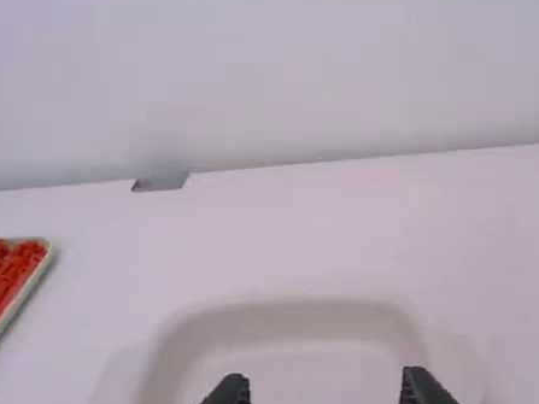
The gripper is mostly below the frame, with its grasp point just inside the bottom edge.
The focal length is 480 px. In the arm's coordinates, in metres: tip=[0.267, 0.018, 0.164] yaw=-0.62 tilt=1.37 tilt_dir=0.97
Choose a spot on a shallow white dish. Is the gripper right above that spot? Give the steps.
Shallow white dish: pixel (287, 344)
Going straight down, the gripper lands: below the image
Error right in the image ≈ -0.051 m
Error up in the image ≈ 0.175 m
Image right, in the arm's axes = (cos(yaw), sin(yaw)) = (cos(-0.62), sin(-0.62)) = (0.814, -0.581)
Image up, in the arm's axes = (-sin(yaw), cos(yaw)) = (0.581, 0.814)
Move = error right × image right + error up × image up = -0.051 × (0.814, -0.581) + 0.175 × (0.581, 0.814) = (0.060, 0.172) m
Goal = tip + move = (0.267, 0.018) + (0.060, 0.172) = (0.327, 0.190) m
Length of the move = √(0.060² + 0.172²) = 0.182 m
Lined up (within 0.02 m)? 0.182 ≥ 0.02, so no
